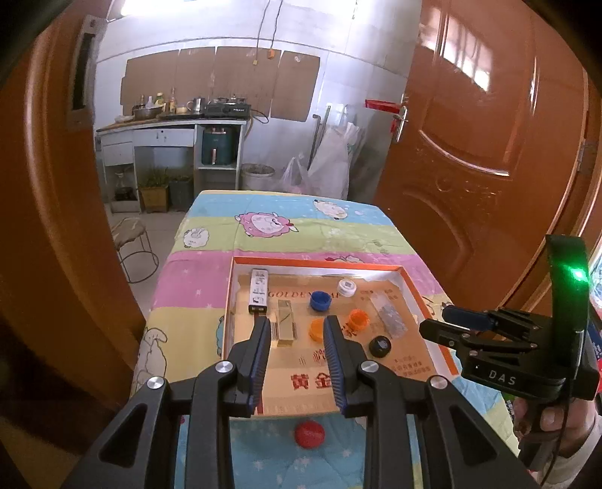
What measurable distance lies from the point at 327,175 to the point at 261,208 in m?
1.036

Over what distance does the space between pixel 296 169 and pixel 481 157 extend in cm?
100.1

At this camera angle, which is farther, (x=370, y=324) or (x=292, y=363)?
(x=370, y=324)

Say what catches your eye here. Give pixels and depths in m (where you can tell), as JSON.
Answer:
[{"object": "striped sheep-print cloth", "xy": [294, 226], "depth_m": 0.501}, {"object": "black cap", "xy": [379, 346], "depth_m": 0.278}, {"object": "stool", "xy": [132, 241]}, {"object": "brown door", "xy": [470, 158], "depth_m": 0.536}, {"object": "white slim box", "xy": [258, 290], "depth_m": 0.317}, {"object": "kitchen counter", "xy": [169, 128], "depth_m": 1.207}]

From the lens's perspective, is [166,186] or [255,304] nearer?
[255,304]

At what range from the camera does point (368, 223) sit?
1.927 feet

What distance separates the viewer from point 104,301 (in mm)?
162

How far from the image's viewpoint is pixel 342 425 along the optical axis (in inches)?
8.09

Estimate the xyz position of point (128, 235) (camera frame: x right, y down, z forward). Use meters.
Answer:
(-0.870, -0.141, 0.935)

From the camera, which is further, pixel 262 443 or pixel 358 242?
pixel 358 242

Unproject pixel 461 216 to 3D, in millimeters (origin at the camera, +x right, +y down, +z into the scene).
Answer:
(533, -153, 611)

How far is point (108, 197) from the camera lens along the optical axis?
1420 millimetres

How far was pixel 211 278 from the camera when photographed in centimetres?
33.8

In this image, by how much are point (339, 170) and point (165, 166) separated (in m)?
1.417

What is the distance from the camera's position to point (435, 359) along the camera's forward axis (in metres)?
0.283

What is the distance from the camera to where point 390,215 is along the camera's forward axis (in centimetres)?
100.9

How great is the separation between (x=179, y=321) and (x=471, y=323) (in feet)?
1.118

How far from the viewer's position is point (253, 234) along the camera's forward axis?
45.3cm
